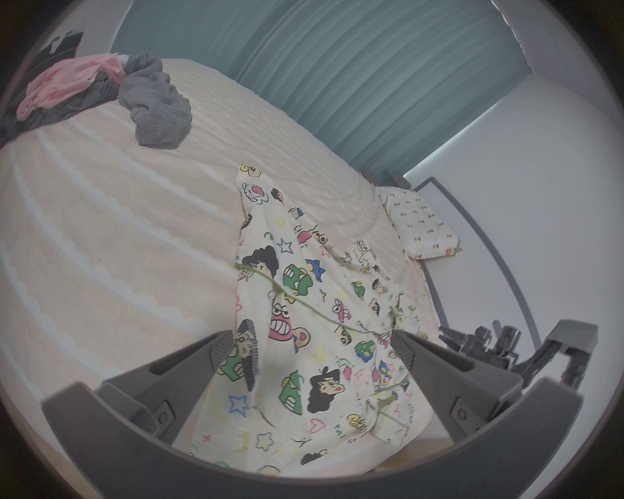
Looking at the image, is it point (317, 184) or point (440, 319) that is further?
point (440, 319)

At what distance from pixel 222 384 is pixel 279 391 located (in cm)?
5.7

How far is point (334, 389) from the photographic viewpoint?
183 millimetres

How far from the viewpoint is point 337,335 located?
243 millimetres

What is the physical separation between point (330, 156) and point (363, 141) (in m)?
0.637

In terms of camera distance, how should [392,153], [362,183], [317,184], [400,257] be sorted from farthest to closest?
[392,153], [362,183], [400,257], [317,184]

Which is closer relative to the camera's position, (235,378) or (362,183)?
(235,378)

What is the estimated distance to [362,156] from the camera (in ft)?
4.604

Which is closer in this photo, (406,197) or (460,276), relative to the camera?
(460,276)

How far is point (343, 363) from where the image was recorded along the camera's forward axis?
222mm

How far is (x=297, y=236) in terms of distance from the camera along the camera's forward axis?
0.302 meters

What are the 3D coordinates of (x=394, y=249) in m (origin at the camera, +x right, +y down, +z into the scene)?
(0.368, 0.001, 0.699)

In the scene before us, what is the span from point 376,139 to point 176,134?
1.539 m

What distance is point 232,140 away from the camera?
35.4 cm

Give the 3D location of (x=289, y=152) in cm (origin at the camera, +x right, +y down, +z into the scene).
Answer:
(-7.4, -33.3, 52.9)

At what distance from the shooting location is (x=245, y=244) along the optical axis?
204 millimetres

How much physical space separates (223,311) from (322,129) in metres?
1.493

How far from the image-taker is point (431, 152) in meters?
1.278

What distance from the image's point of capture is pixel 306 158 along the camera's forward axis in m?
0.608

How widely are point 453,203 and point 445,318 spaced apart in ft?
2.581

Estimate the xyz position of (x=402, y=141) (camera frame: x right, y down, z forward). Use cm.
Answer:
(83.5, -97.9, 125.4)

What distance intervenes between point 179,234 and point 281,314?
0.525ft

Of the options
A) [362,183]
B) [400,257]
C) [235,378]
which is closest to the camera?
[235,378]
